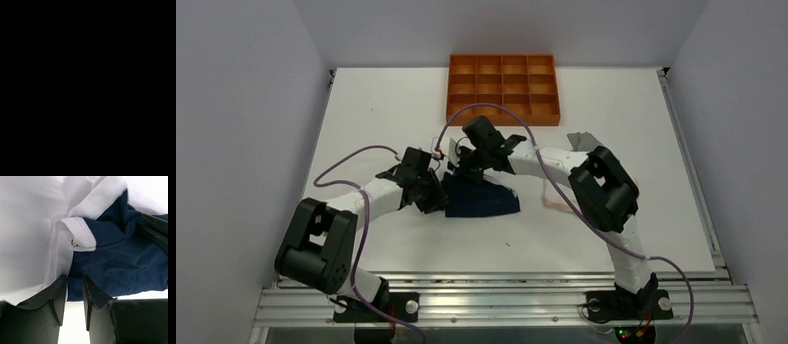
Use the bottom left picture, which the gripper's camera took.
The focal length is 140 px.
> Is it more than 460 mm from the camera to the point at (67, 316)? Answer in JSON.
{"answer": false}
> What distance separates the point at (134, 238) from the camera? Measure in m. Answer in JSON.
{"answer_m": 0.155}
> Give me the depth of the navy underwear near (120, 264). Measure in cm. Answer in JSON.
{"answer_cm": 17.5}
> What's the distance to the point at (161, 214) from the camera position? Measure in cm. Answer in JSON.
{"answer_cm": 17.4}
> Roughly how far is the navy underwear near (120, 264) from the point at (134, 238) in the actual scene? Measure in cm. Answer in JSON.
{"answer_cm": 3.7}
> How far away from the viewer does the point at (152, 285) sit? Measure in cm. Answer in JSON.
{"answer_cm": 23.7}
